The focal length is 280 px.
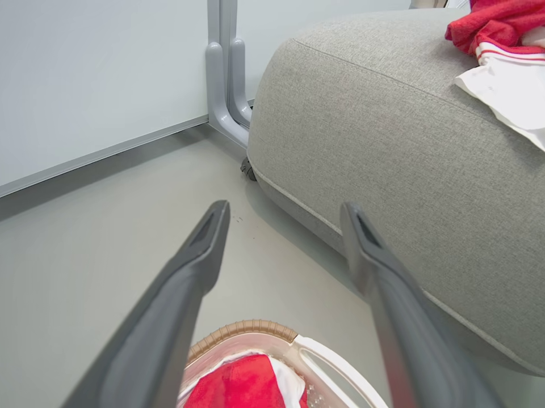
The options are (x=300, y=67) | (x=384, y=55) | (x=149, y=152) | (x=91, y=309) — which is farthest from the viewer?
(x=149, y=152)

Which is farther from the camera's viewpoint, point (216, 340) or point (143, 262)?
point (143, 262)

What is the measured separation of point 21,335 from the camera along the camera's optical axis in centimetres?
35.7

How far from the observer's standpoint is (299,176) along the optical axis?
1.319ft

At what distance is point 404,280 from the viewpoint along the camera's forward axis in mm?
70

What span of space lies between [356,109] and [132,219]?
42.5cm

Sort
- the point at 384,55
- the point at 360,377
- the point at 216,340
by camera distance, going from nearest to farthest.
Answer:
1. the point at 360,377
2. the point at 216,340
3. the point at 384,55

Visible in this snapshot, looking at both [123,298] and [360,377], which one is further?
[123,298]

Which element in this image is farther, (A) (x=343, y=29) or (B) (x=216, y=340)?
(A) (x=343, y=29)

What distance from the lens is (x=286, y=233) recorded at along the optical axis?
0.54m

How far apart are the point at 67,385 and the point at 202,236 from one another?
0.39m

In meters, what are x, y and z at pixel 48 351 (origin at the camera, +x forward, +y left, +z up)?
(0.350, 0.286, -0.189)

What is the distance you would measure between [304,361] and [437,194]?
213 mm

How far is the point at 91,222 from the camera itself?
49.1cm

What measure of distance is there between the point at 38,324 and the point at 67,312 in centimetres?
3.5

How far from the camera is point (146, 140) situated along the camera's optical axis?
57.0 centimetres

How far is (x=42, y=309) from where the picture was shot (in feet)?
1.25

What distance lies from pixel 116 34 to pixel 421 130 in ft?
1.52

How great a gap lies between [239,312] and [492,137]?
380 millimetres

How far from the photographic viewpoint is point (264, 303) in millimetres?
434

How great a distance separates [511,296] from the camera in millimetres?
277

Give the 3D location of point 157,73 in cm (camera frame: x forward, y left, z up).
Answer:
(50.7, 21.4, 24.5)

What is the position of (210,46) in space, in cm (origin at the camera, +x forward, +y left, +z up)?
(54.5, 12.3, 31.9)
